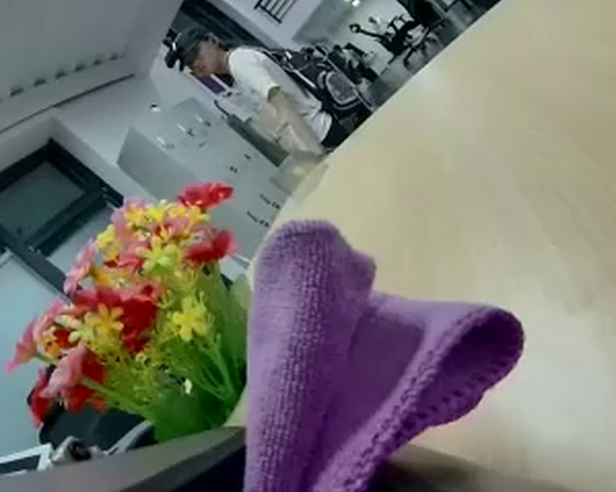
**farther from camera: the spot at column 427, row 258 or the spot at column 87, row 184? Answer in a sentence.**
Of the two, the spot at column 427, row 258 and the spot at column 87, row 184, the farther is the spot at column 87, row 184.

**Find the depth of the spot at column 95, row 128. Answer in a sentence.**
The depth of the spot at column 95, row 128 is 2.40 metres.

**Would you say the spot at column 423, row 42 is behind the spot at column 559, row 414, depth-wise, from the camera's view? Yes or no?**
yes

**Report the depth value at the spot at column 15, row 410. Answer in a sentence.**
The spot at column 15, row 410 is at a depth of 1.37 metres.

